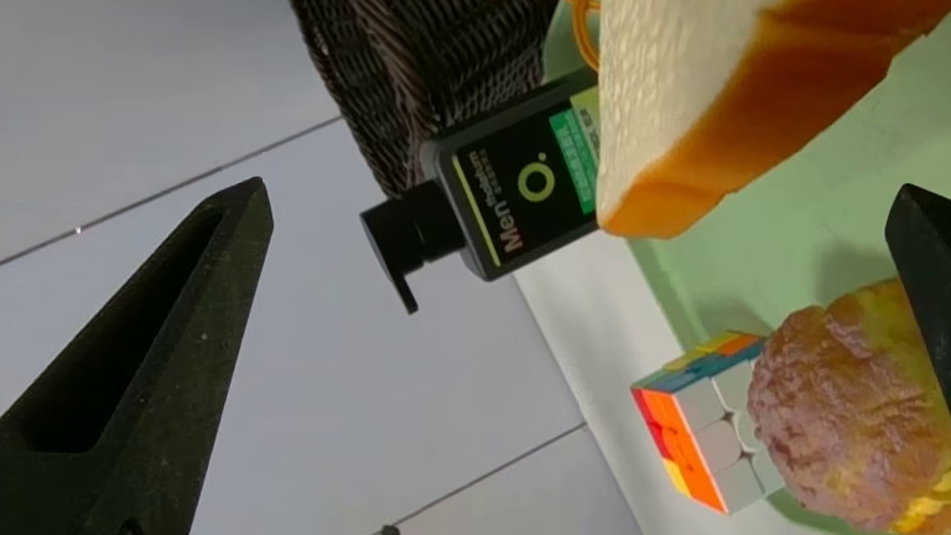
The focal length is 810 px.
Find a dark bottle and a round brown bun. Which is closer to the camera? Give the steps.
Dark bottle: pixel (497, 208), depth ~ 32.6 cm
Round brown bun: pixel (850, 413), depth ~ 21.7 cm
Depths: 21.7 < 32.6
Answer: round brown bun
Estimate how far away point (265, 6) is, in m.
0.580
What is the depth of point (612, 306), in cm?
56.1
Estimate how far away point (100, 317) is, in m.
0.087
